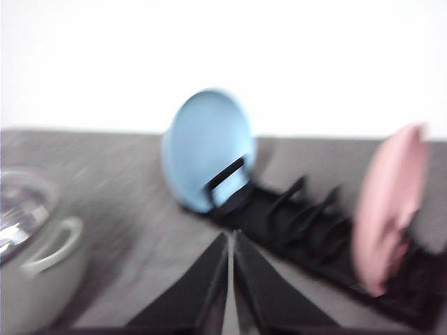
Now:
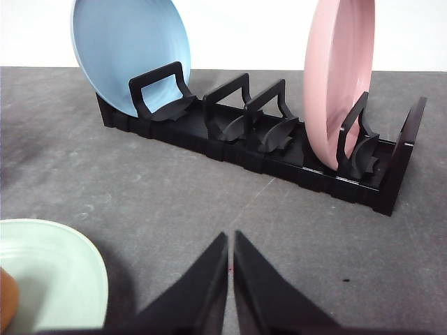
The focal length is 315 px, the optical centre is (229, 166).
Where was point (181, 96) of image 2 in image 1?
[244, 183]
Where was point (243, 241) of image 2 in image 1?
on the gripper
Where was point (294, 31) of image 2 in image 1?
[347, 107]
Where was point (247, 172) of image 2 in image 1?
[304, 276]
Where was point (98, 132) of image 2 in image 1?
[178, 219]
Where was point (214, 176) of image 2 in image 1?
hidden
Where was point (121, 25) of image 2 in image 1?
[198, 135]
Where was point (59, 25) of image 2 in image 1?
[138, 101]
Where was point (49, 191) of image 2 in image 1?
[147, 287]
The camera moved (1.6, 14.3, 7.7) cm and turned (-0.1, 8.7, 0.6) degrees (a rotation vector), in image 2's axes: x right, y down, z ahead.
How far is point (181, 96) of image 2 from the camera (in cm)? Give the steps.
In image 1: (244, 183)
Lens distortion: small
Without the rotation = (244, 183) rotated by (0.1, -8.7, -0.6) degrees = (196, 183)
Shift in y = 183 - 96 = 87 px
Pixels from centre = 183 - 166 = 17 px
Depth = (focal length · move down - pixels from centre · move ahead) / shift = (315 · 14.3 - 17 · 7.7) / 87 = (4504.5 - 130.9) / 87 = 4373.6 / 87 = 50.3 cm
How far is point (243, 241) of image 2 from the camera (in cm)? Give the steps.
In image 1: it moves with the camera, so can't triangulate
Estimated depth ≈ 11.6 cm
